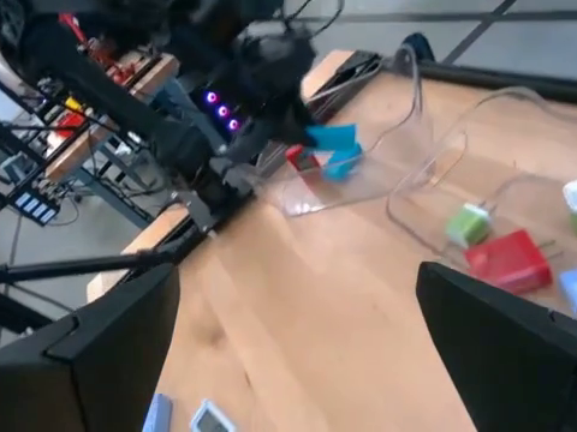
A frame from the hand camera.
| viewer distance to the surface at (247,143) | 43cm. |
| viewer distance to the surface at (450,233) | 40cm. |
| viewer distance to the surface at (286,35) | 40cm. |
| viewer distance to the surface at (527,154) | 44cm. |
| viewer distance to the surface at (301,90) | 44cm. |
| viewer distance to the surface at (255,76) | 41cm. |
